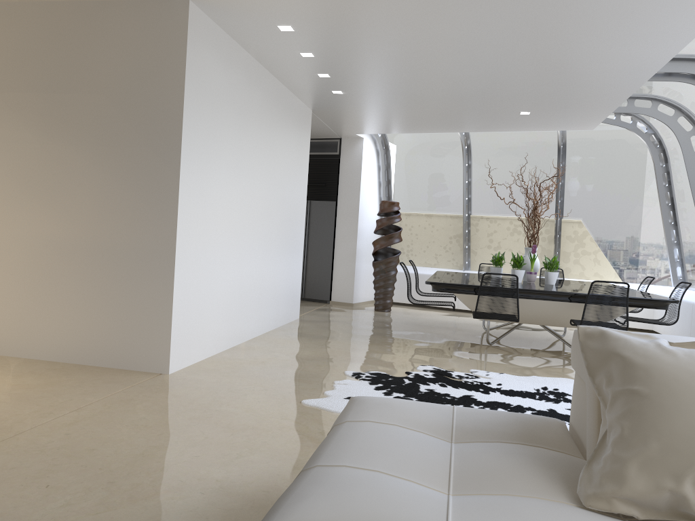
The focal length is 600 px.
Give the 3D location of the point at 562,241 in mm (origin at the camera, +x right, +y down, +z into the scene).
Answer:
(3632, -326, 10145)

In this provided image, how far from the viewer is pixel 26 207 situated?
4915 millimetres

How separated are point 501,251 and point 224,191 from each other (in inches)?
253

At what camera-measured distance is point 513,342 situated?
7.52 metres

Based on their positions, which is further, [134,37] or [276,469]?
[134,37]

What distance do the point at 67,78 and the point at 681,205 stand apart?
8.43 meters

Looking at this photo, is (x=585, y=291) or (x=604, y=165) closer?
(x=585, y=291)

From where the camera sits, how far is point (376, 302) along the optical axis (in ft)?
32.6

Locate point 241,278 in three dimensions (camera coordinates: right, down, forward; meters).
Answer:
(-1.08, 0.18, 6.11)

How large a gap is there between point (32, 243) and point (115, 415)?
6.76ft

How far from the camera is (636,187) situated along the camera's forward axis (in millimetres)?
9498

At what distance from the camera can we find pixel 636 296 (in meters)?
6.13

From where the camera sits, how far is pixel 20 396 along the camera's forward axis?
12.7 feet

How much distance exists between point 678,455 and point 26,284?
4.87 metres

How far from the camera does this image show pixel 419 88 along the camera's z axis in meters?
6.80

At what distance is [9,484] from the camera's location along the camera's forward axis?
2578mm

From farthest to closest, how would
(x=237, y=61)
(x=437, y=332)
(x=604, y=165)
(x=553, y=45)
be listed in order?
1. (x=604, y=165)
2. (x=437, y=332)
3. (x=237, y=61)
4. (x=553, y=45)

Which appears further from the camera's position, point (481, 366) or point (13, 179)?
point (481, 366)

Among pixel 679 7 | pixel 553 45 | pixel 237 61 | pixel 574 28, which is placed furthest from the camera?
pixel 237 61

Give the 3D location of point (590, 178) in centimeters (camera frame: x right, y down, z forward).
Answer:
(394, -134, 975)

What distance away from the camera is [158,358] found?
4.72m

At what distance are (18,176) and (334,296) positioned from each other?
20.5ft

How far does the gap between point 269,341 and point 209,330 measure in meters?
1.14
